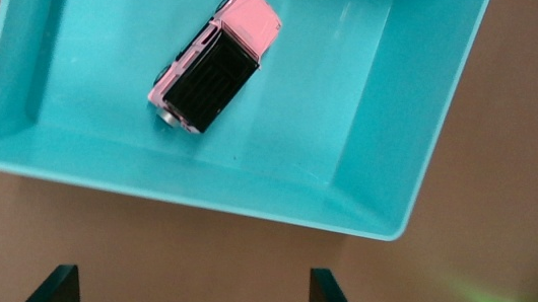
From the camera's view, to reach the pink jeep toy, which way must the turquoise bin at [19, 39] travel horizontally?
right

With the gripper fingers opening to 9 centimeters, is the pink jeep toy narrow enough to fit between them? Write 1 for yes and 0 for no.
1

